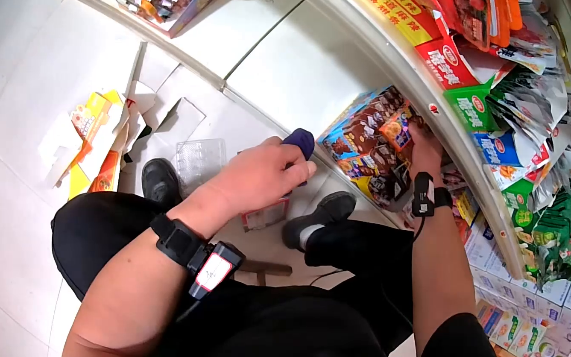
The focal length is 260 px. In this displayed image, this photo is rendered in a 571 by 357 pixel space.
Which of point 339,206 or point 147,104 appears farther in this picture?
point 339,206

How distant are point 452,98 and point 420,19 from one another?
11.0cm

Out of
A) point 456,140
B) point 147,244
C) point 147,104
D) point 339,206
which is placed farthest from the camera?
point 339,206

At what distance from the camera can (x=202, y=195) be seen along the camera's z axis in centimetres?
27.1

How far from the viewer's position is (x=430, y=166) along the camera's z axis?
44.2 centimetres

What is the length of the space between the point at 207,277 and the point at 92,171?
55.9 cm

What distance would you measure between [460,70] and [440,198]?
23.4cm

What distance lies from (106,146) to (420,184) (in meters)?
0.743

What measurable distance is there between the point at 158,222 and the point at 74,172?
579 mm

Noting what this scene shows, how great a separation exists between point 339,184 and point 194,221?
68.9 centimetres

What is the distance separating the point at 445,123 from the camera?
1.009 ft

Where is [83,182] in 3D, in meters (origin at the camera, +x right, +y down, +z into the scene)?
(-0.553, -0.008, 0.564)

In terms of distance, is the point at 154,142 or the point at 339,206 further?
the point at 339,206

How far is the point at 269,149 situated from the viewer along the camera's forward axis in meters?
0.312

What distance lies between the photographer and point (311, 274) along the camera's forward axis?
85.4cm

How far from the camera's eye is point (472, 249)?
2.349ft

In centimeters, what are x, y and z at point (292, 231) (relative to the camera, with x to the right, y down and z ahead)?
(2.1, 16.5, 80.9)

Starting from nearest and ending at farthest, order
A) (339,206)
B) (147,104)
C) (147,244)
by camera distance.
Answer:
(147,244) < (147,104) < (339,206)

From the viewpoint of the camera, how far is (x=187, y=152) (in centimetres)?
72.0

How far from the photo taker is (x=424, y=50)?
24.8cm

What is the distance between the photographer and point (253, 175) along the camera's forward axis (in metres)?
0.284

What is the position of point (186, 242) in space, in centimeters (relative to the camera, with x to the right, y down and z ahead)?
(-9.8, 6.0, 24.0)

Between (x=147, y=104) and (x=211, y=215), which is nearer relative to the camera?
(x=211, y=215)
